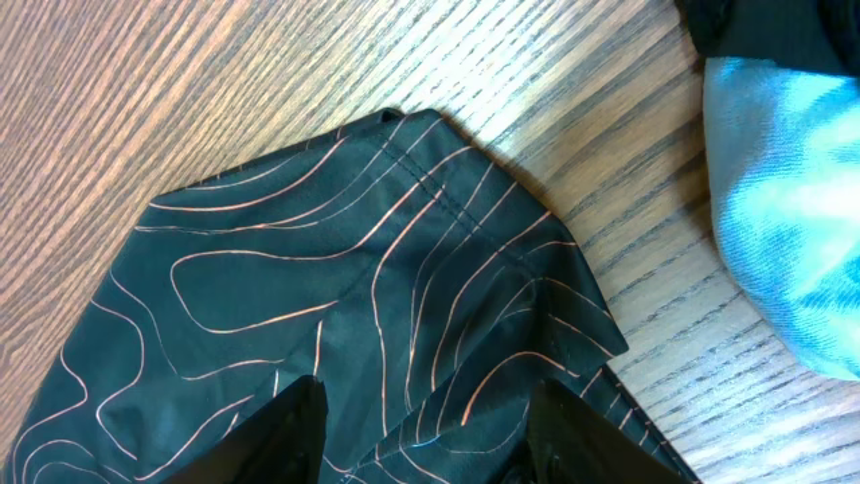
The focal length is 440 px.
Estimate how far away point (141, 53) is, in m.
0.16
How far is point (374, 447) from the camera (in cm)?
17.0
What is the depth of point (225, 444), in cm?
6.3
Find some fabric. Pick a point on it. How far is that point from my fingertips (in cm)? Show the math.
Where the fingertips would meet: at (425, 400), depth ≈ 9.5 cm
Fabric: at (781, 112), depth ≈ 9.6 cm
Ahead = object depth - fingertip depth = 9.6 - 9.5 = 0.1 cm
Right of the fingertips ≈ 8.0 cm
Down from the fingertips ≈ -6.3 cm
Total distance = √(ahead² + right² + down²) = √(0.1² + 8.0² + (-6.3)²) = 10.2 cm
